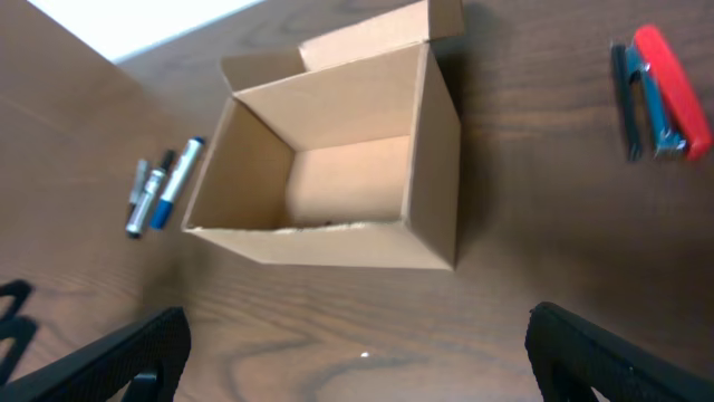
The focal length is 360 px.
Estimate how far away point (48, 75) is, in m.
0.78
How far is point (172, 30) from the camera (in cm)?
74.4
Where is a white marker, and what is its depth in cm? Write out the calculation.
Location: (182, 171)
Edge pixels: (155, 227), (197, 138)
Span in the image = √((197 - 155)² + (227 - 138)²) = 98 px
Physical span ≈ 13.3 cm
Depth = focal length × physical span / span in the image = 360 × 13.3 / 98 = 48.9 cm
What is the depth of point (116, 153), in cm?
63.5
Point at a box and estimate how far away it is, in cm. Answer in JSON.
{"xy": [326, 190], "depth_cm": 36.4}
